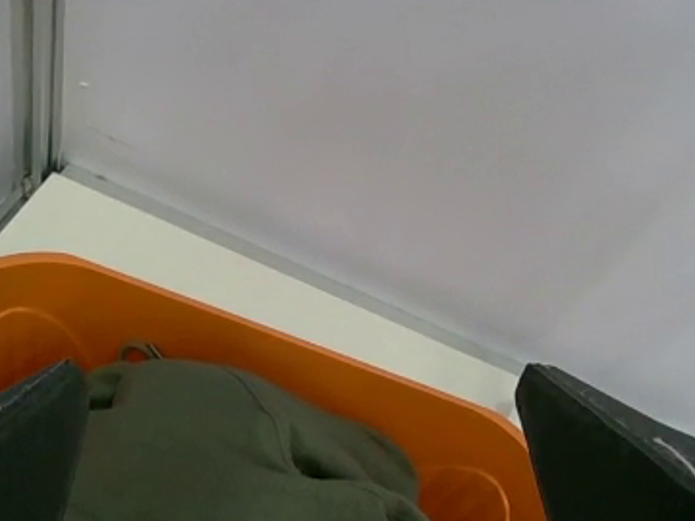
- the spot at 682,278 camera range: 62.1 cm
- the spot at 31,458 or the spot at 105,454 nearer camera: the spot at 31,458
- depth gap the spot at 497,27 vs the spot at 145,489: 17.7 cm
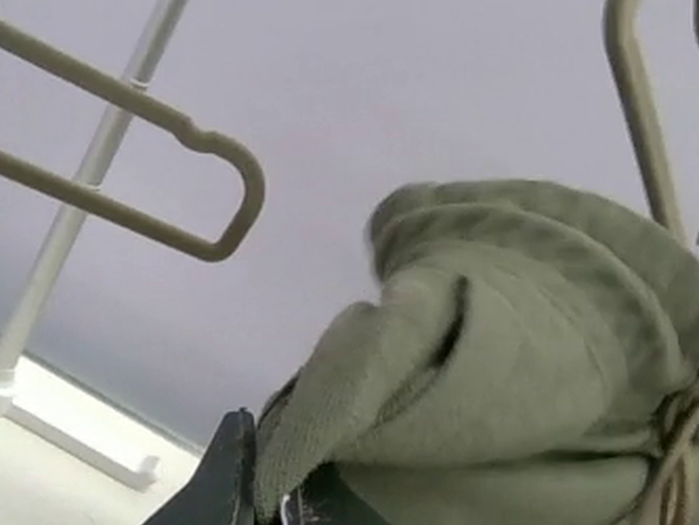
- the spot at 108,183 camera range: 87.8 cm
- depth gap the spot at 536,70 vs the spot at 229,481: 70.4 cm
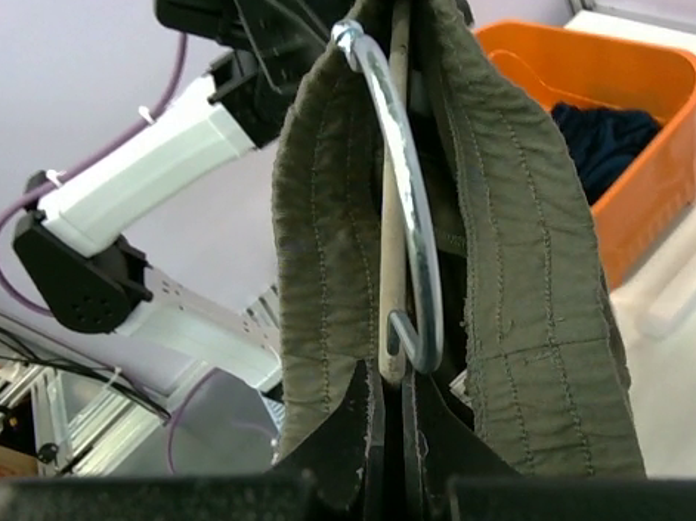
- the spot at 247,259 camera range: 99.1 cm
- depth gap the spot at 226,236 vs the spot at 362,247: 76.2 cm
